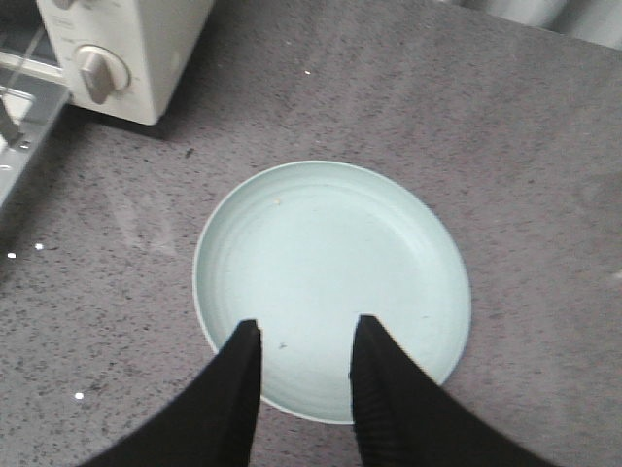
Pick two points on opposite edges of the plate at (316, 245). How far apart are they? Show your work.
Physical size ≈ 20.2 cm
Opposite edges: (208, 340), (449, 234)
Size in the image = √((449 - 208)² + (340 - 234)²) = 263 px
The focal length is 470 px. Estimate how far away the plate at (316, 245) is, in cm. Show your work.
Distance = focal length · physical size / size in the image = 470 · 20.2 / 263 = 36.1 cm
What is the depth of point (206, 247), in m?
0.344
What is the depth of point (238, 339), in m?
0.101
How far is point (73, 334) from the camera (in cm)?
32.0
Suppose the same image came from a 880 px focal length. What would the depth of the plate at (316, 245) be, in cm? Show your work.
Distance = focal length · physical size / size in the image = 880 · 20.2 / 263 = 67.6 cm
